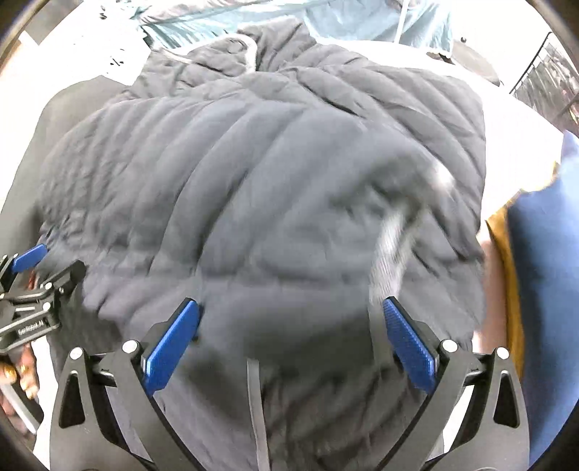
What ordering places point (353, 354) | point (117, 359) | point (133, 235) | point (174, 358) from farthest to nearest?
point (133, 235) > point (353, 354) > point (174, 358) > point (117, 359)

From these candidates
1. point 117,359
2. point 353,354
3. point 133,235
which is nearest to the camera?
point 117,359

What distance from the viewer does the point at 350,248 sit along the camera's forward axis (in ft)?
0.367

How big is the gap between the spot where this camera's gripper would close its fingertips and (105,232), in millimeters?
166

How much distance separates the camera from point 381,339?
102mm

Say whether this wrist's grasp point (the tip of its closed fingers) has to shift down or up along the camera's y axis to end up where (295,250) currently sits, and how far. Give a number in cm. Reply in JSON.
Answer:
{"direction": "up", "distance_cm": 2.7}

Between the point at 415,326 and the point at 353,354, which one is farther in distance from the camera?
the point at 353,354

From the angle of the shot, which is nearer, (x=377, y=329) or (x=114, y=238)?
(x=377, y=329)

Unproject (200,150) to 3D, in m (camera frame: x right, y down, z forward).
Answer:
(-0.057, -0.053, 0.132)

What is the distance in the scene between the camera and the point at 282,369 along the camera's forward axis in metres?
0.106

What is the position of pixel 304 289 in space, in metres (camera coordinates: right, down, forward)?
(0.009, 0.030, 0.115)

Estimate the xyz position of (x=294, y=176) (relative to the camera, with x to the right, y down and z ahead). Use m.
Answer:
(0.004, -0.029, 0.116)

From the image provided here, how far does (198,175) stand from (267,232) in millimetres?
58

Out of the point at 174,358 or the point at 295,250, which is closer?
the point at 174,358

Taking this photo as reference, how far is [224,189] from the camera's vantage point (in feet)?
0.408

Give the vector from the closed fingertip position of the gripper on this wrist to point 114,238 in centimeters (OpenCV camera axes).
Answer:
(-14.9, -3.1, 1.8)

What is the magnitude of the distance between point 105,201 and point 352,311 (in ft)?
0.700

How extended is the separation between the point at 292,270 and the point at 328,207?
0.123 feet

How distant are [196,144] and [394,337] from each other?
6.43 inches

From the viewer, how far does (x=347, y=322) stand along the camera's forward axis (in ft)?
0.352

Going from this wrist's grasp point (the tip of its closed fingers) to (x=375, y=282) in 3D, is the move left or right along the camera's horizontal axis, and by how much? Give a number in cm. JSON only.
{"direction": "right", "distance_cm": 4.6}

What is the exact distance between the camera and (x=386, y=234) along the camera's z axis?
11.1cm

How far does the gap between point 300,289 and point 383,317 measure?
0.049m

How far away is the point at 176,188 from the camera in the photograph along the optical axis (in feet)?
0.442

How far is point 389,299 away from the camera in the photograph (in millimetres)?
101

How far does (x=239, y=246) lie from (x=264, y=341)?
0.179 ft

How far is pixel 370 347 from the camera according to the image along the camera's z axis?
103 millimetres
